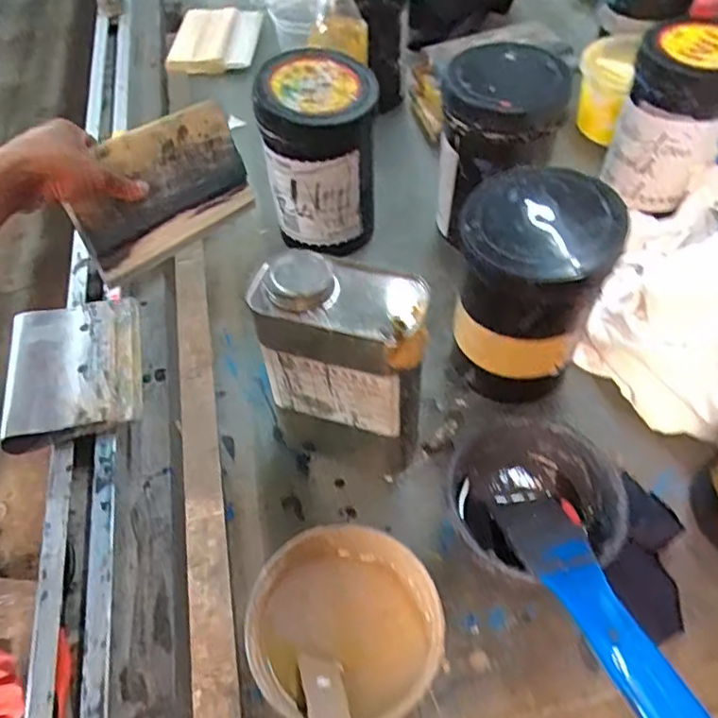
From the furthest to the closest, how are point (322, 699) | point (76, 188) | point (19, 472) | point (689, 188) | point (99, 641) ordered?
point (19, 472), point (689, 188), point (76, 188), point (99, 641), point (322, 699)

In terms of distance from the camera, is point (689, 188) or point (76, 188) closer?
point (76, 188)

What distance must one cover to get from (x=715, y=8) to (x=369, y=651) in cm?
87.9

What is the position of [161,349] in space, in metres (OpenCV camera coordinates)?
(-0.211, -0.011, 0.650)

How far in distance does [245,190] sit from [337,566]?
1.404 feet

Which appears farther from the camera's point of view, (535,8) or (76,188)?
(535,8)

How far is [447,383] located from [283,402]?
0.602ft

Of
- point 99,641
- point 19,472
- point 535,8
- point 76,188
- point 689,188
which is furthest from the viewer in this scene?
point 19,472

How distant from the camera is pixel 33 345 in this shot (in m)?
0.505

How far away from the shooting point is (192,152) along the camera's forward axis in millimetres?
600

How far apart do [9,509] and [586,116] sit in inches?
53.81

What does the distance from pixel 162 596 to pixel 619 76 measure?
0.739 m

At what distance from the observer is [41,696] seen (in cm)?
38.1

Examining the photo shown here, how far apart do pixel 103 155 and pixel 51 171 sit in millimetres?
78

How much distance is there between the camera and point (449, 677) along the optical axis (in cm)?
41.3

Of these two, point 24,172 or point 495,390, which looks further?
point 495,390

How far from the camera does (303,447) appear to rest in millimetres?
516

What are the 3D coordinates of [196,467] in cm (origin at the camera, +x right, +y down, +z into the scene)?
(-40.3, 26.7, 151.1)

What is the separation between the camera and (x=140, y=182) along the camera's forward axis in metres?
0.545

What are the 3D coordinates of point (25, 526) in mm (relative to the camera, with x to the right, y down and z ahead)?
(-717, 360, 1313)

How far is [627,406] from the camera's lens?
0.530 metres

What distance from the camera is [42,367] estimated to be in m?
0.505

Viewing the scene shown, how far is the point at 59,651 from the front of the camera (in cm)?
40.5
